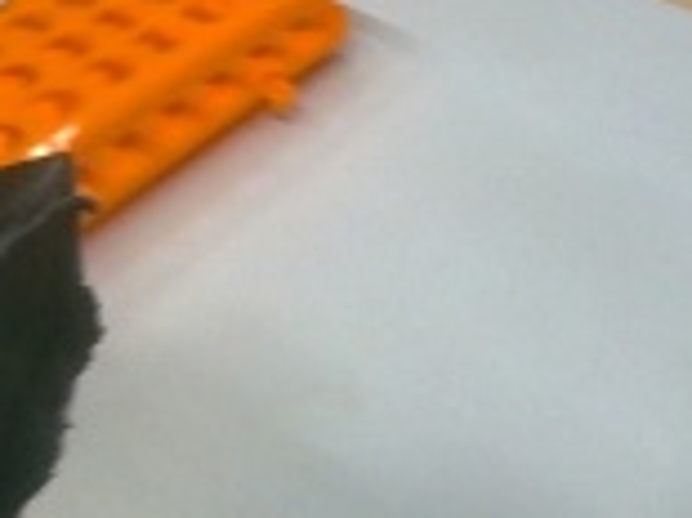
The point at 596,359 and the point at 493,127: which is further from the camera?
the point at 493,127
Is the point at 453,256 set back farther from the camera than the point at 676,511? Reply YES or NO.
YES
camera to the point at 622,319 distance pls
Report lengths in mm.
300 mm
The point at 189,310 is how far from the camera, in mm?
311 mm
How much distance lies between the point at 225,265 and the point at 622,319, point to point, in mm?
128 mm
